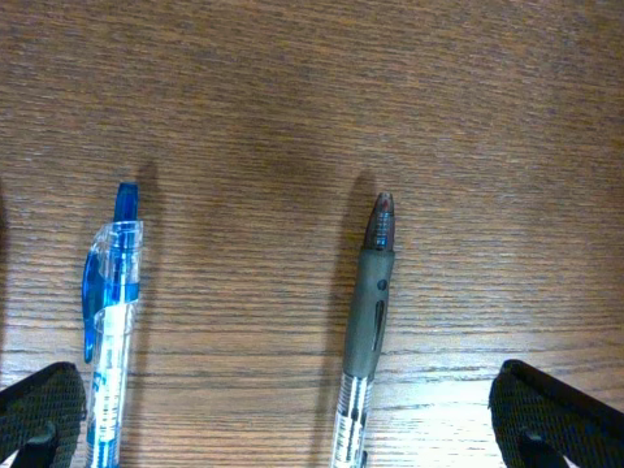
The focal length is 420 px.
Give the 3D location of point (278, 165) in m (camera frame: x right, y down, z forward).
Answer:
(-0.010, -0.020, 0.126)

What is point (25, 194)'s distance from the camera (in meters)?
0.116

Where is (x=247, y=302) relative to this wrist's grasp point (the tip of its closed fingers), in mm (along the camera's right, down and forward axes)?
(-15, -13, 36)

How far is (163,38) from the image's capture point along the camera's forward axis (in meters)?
0.115

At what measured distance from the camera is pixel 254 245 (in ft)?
0.422

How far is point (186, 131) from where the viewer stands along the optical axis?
0.394ft

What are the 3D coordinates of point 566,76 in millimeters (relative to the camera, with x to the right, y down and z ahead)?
(79, -49, 135)

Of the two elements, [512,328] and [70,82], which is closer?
[70,82]

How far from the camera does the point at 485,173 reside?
13.6cm

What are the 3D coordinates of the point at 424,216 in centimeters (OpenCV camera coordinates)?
(3.5, -0.6, 13.5)

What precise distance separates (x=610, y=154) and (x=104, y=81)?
0.159 m

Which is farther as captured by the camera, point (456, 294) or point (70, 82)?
point (456, 294)

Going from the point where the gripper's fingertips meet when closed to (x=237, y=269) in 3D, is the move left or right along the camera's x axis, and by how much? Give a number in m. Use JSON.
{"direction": "left", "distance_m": 0.018}

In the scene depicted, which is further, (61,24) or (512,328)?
(512,328)

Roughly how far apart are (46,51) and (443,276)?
0.135 meters

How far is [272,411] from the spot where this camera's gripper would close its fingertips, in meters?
0.052

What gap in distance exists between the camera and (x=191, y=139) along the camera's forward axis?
0.121 metres

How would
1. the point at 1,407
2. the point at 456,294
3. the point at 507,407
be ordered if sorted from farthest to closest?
1. the point at 456,294
2. the point at 507,407
3. the point at 1,407

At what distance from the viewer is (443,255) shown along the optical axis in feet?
0.455

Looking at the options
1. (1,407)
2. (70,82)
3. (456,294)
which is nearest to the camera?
(1,407)

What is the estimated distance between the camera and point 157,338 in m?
0.129

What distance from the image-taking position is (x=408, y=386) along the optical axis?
145mm

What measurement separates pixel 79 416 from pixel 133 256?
0.042 metres

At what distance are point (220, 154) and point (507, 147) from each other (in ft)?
0.294

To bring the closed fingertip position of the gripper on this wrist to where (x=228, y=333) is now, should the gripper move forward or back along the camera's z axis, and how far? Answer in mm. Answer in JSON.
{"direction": "forward", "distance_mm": 37}

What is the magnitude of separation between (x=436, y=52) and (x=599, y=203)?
0.076 metres

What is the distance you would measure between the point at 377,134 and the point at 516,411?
0.081 metres
